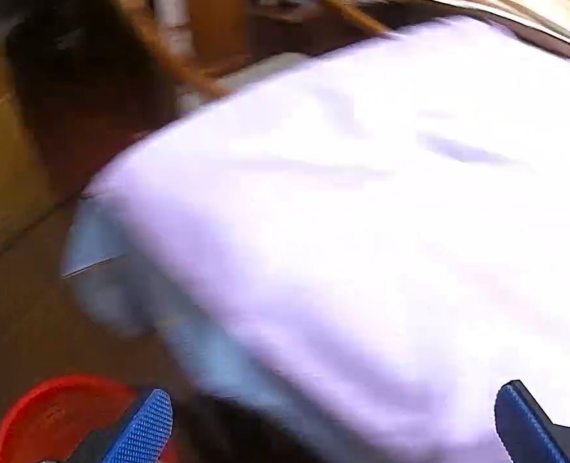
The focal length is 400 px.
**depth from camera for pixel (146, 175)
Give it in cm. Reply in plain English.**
23.3 cm, roughly.

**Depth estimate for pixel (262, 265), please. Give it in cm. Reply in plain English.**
Somewhere near 18.5 cm.

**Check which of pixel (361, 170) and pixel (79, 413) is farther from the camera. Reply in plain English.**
Pixel (79, 413), I'd say.

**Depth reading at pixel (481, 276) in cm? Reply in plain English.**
Depth: 18.5 cm.

